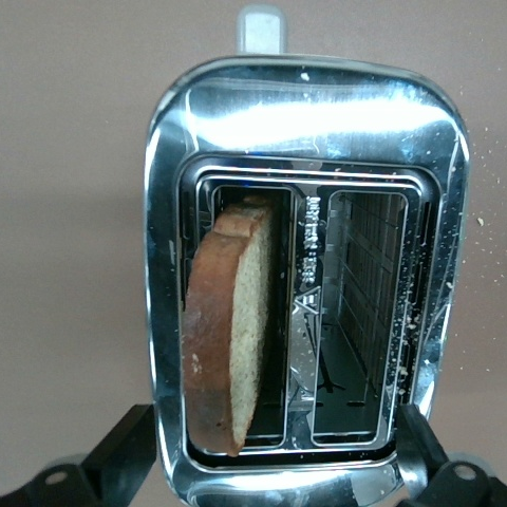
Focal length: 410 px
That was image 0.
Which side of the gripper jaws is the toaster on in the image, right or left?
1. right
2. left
1. right
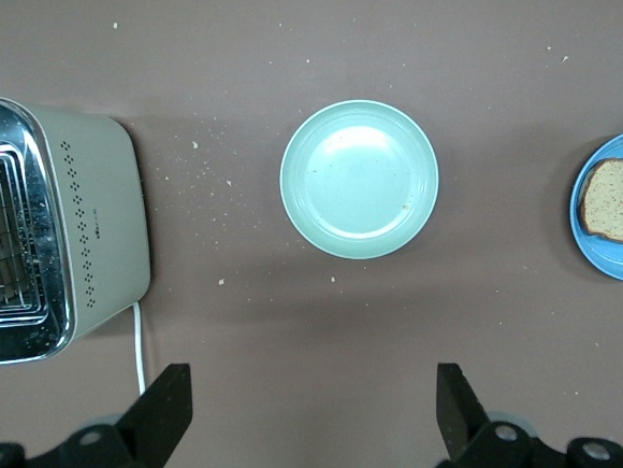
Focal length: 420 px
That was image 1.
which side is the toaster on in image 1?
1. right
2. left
2. left
